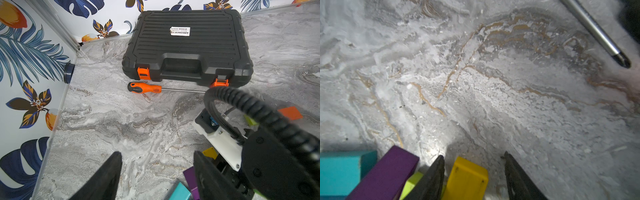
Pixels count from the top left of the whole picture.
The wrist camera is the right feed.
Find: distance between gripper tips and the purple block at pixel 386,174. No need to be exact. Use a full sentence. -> Measured at the fingertips, my distance to the purple block at pixel 386,174 is 0.07 metres.
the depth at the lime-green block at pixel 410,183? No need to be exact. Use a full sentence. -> In camera coordinates, the lime-green block at pixel 410,183 has a depth of 0.08 metres.
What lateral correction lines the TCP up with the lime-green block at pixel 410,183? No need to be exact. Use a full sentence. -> The lateral shift required before the jaws line up with the lime-green block at pixel 410,183 is 0.05 metres left.
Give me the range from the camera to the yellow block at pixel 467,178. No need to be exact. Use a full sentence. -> From the viewpoint of this photo, the yellow block at pixel 467,178 is 0.08 metres away.
